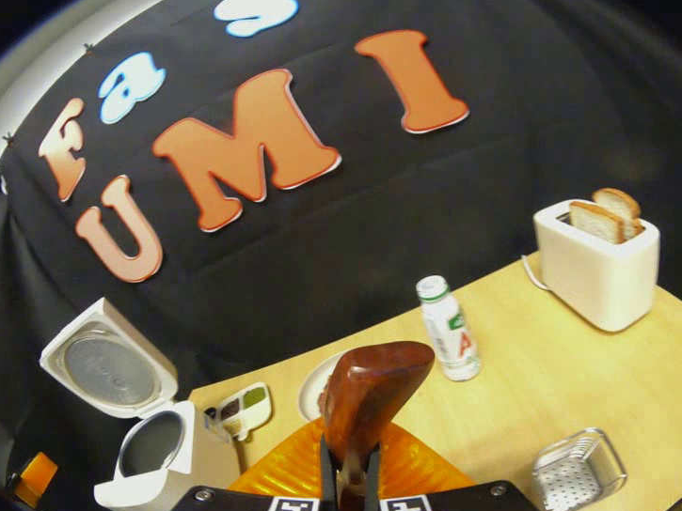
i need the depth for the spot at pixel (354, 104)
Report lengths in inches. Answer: Its depth is about 21.9 inches.
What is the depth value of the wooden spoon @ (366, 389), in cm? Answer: Maybe 7.6 centimetres.
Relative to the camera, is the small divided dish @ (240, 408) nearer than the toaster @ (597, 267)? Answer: Nope
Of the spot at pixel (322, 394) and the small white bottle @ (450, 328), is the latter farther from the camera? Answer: Nope
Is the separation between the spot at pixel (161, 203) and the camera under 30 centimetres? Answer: Nope
